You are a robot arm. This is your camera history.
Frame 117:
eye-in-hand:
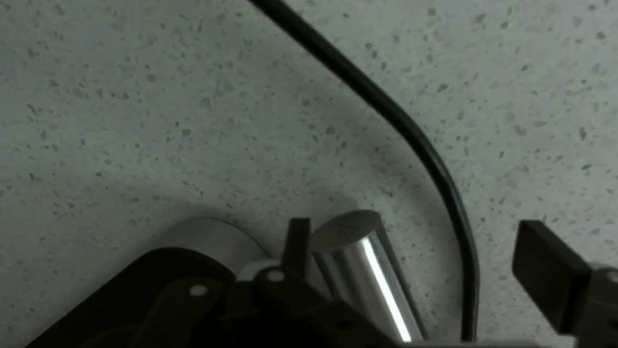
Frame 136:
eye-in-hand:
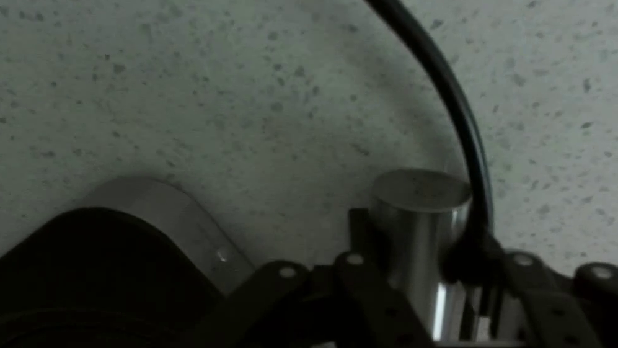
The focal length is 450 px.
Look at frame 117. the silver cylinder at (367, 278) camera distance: 18 centimetres
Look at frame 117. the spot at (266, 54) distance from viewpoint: 18 centimetres
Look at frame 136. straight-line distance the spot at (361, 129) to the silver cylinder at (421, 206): 4 centimetres
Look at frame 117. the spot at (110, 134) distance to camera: 21 centimetres
